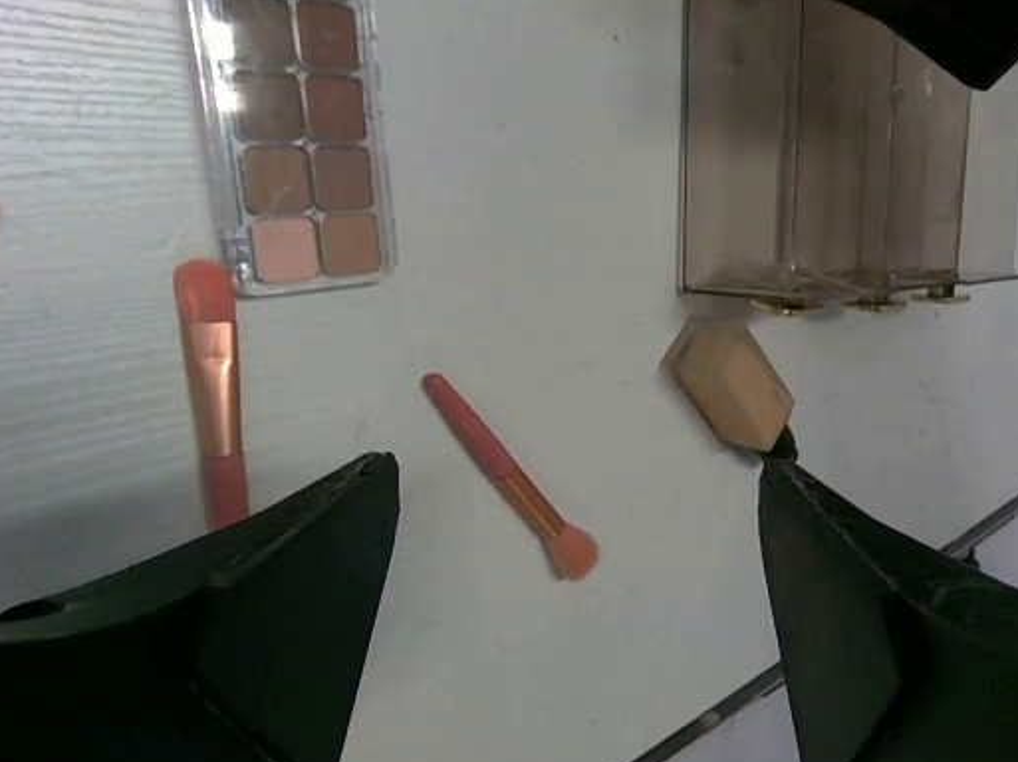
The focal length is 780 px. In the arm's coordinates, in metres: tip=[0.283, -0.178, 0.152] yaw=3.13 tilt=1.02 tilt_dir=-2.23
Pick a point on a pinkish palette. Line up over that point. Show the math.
Pinkish palette: pixel (290, 90)
Going straight down, the gripper lands at: (286, 394)
Offset right in the picture ≈ 0.003 m
Offset up in the picture ≈ 0.093 m
Picture right, in the arm's axes = (cos(yaw), sin(yaw)) = (cos(3.13), sin(3.13)) = (-1.000, 0.012)
Picture up, in the arm's axes = (-sin(yaw), cos(yaw)) = (-0.012, -1.000)
Move = offset right × picture right + offset up × picture up = 0.003 × (-1.000, 0.012) + 0.093 × (-0.012, -1.000) = (-0.004, -0.093) m
Target = tip + move = (0.283, -0.178) + (-0.004, -0.093) = (0.279, -0.271) m
Length of the move = √((-0.004)² + (-0.093)²) = 0.093 m
Lined up to begin with (within 0.02 m)? 0.093 ≥ 0.02, so no
